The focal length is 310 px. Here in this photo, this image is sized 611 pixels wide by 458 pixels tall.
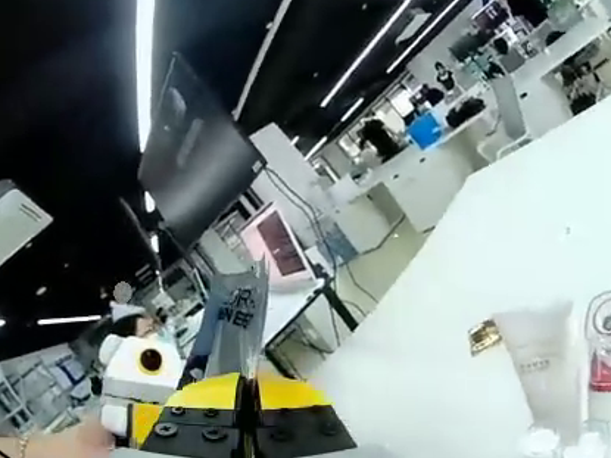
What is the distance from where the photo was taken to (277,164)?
4.808 metres

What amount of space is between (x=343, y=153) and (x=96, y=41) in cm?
421.5

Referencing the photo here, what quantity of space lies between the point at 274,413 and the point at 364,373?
0.520 m

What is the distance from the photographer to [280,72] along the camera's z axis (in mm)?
3822

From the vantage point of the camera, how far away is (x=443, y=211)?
2.743m

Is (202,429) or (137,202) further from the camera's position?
(137,202)

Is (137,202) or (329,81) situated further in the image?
(329,81)

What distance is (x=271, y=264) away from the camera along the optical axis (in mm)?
935

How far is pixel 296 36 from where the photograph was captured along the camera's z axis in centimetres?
324.9

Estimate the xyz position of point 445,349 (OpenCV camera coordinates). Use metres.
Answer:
(0.231, 0.187, 0.437)

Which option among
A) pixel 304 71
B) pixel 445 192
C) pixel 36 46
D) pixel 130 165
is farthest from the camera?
pixel 304 71

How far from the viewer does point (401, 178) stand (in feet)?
9.595

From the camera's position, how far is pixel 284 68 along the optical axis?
3.782 m

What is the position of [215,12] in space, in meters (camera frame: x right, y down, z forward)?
(-0.681, -1.898, 2.146)

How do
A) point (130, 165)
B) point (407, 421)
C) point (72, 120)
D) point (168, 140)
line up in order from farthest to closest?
point (130, 165), point (72, 120), point (168, 140), point (407, 421)

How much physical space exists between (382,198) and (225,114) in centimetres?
355.9

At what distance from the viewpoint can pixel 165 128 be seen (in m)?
0.779

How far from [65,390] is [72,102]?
4.899m

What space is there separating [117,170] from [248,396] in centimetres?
363.5

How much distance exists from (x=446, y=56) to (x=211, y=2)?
12.833 ft

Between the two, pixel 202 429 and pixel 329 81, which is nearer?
pixel 202 429

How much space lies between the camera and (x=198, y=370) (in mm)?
145

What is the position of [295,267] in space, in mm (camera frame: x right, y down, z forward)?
(-27, 102, 827)
